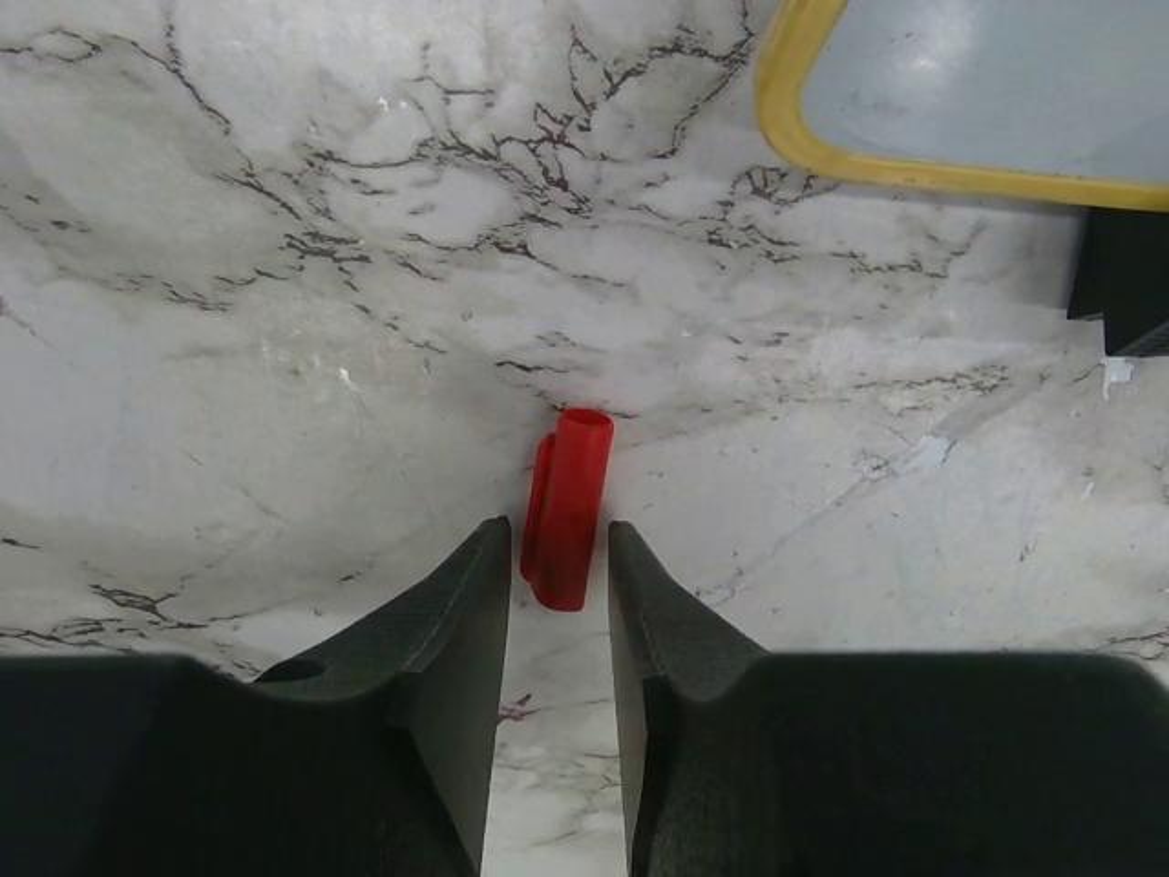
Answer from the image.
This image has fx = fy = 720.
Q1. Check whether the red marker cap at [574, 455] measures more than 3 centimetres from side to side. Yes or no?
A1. No.

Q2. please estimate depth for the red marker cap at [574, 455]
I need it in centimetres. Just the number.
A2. 14

